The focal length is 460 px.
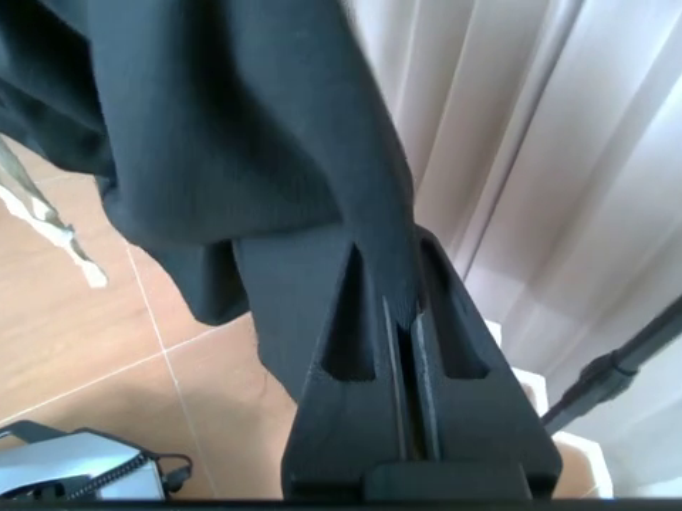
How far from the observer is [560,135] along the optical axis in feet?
2.746

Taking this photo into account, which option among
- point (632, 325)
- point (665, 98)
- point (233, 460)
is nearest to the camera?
point (665, 98)

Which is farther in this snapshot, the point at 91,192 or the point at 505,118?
the point at 91,192

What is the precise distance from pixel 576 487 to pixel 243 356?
92.6 centimetres

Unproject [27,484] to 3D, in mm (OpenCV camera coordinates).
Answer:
(-545, 400, 800)

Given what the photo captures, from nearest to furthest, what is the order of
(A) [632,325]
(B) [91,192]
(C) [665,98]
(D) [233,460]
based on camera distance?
(C) [665,98] < (A) [632,325] < (D) [233,460] < (B) [91,192]

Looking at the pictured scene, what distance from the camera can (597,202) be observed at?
32.13 inches

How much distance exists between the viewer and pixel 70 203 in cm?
146.8

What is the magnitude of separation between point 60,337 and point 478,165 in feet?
3.769

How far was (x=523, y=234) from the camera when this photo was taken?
3.434 feet

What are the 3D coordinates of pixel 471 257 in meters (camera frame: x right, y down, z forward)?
(0.345, 0.006, 1.198)

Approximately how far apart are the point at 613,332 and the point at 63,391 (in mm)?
1270

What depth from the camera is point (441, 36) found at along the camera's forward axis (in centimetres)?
102.4

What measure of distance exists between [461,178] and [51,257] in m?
1.178

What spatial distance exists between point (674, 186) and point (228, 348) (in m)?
1.120

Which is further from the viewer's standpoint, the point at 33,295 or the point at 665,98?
the point at 33,295

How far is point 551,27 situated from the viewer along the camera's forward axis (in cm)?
73.4

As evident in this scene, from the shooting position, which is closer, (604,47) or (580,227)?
(604,47)

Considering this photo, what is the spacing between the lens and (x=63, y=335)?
120.3 centimetres

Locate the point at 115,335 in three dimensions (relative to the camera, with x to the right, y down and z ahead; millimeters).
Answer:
(-594, 213, 1220)

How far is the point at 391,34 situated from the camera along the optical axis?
1191 mm

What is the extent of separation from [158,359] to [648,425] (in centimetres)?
117.4

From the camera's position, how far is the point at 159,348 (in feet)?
4.005
